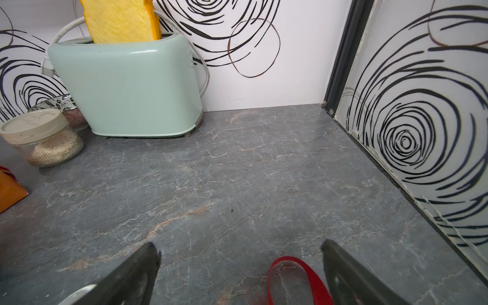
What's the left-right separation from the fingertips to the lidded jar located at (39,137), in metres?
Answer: 0.325m to the left to line up with the lidded jar located at (39,137).
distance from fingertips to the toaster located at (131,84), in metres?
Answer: roughly 0.297m
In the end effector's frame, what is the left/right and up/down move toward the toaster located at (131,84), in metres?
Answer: Aligning the claw with the toaster located at (131,84) in the tool frame takes 0.178m to the left and 0.055m up.
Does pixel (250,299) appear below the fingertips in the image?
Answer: Yes.
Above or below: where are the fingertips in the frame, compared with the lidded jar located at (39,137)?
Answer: The fingertips appear below the lidded jar located at (39,137) in the frame.
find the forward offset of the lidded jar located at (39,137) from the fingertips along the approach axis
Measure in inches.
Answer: 7.5in more.
